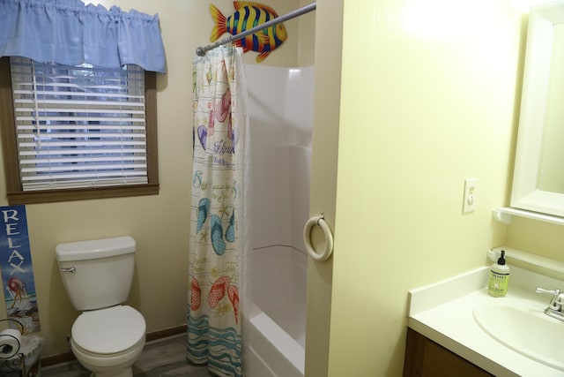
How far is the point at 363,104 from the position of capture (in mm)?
984

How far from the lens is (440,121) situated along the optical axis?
1187 millimetres

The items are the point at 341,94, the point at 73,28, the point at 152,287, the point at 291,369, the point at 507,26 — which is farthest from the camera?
the point at 152,287

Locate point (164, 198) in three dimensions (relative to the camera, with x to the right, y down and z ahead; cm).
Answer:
(-80, 7, 243)

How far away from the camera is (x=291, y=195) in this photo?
2768 millimetres

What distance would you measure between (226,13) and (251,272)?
1.74 metres

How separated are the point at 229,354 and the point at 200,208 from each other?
2.90ft

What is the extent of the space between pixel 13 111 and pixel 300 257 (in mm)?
2017

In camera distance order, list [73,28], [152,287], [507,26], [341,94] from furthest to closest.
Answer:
1. [152,287]
2. [73,28]
3. [507,26]
4. [341,94]

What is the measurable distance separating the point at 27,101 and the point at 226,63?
1142 millimetres

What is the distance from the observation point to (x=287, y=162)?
2.76 metres

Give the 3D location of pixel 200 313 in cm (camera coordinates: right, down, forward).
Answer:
(-52, 80, 226)

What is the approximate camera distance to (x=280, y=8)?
268 centimetres

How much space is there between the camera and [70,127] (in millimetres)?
2115

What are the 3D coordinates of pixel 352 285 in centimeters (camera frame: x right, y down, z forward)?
(21, 29, 107)

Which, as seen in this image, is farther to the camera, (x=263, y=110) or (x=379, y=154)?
(x=263, y=110)

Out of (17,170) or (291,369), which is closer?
(291,369)

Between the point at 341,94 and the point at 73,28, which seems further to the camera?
the point at 73,28

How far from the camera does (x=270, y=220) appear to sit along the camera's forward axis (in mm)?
2764

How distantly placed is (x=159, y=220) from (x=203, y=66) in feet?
3.47

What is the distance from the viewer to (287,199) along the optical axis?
9.14ft

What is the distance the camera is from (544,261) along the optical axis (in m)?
1.38

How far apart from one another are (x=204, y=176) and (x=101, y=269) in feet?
2.72
